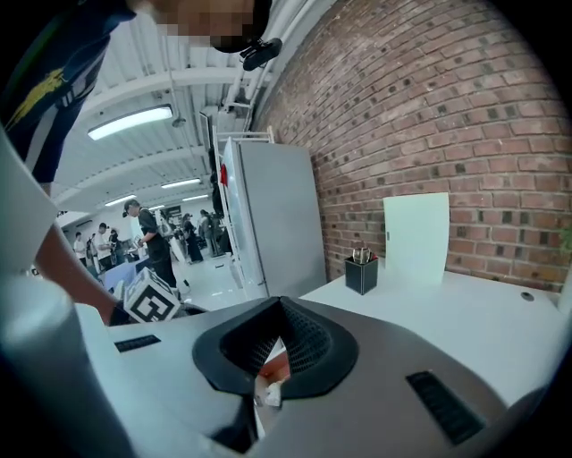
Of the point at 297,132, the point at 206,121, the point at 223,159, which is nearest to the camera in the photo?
the point at 223,159

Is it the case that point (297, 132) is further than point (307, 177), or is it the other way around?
point (297, 132)

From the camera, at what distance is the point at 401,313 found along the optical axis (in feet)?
0.950

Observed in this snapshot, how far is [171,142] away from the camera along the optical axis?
1.890m

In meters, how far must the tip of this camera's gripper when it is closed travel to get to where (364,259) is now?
0.416

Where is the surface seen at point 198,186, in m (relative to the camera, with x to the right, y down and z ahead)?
(-2.655, -1.394, 3.631)

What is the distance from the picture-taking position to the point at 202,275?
8.982 feet

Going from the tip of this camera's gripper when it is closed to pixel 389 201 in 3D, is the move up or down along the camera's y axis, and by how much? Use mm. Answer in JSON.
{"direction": "up", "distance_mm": 173}

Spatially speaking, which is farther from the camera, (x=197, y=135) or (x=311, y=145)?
(x=197, y=135)

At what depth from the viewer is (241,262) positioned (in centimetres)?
110.9

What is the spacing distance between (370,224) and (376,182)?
230mm

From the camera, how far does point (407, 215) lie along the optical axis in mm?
402

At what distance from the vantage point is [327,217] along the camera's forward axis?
3.207 ft

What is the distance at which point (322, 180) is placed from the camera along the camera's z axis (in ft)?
3.047

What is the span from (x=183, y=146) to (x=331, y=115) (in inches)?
119.08

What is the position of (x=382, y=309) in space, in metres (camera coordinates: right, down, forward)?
(0.301, 0.241, 0.331)

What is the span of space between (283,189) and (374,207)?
20.59 inches

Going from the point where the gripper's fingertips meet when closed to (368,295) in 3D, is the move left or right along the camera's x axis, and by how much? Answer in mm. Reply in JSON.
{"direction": "right", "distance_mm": 301}

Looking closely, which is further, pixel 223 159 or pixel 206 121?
pixel 206 121

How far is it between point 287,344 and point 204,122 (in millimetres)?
2455

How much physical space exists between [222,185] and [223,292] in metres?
1.685

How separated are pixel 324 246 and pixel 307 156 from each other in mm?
697

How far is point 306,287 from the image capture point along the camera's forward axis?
94.4cm

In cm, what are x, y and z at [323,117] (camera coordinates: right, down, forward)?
(25.8, -76.6, 73.1)

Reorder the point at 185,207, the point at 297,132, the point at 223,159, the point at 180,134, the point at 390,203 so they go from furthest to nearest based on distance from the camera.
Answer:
1. the point at 185,207
2. the point at 180,134
3. the point at 297,132
4. the point at 223,159
5. the point at 390,203

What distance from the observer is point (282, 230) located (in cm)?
81.7

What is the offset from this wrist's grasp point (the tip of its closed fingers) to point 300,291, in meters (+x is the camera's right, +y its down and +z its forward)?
(0.117, 0.372, 0.815)
